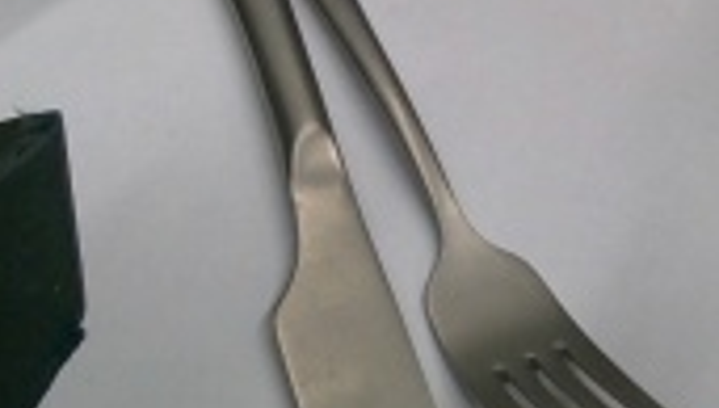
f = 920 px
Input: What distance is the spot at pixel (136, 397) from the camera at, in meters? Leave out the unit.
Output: 0.153
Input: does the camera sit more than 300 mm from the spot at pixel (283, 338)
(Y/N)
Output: N.
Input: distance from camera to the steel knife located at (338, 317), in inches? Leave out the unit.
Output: 6.4
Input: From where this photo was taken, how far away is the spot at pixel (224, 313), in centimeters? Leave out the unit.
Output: 16.3
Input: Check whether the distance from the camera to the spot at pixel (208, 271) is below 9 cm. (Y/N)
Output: N.
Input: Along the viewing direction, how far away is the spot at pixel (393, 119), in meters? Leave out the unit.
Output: 0.188
